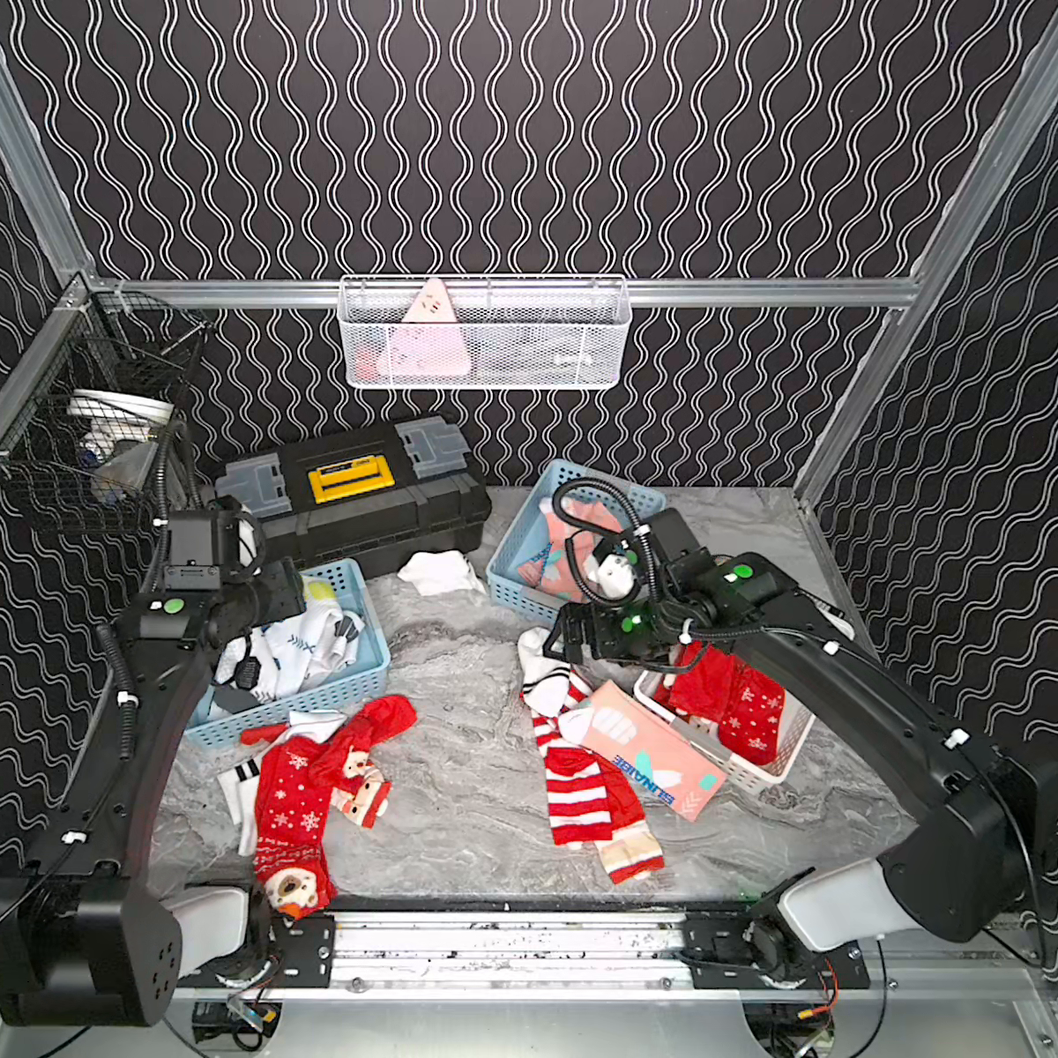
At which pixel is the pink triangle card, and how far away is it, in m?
(428, 342), 0.882 m
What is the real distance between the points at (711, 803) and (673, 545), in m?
0.414
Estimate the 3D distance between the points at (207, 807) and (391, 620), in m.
0.370
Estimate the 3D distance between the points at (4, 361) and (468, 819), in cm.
80.7
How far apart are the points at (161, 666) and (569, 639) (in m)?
0.400
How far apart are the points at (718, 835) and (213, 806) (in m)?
0.659
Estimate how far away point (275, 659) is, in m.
0.934
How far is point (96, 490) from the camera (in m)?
0.834
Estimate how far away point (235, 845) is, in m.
0.828
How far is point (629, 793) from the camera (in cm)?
87.7
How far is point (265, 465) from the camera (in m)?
1.013
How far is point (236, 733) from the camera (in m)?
0.899
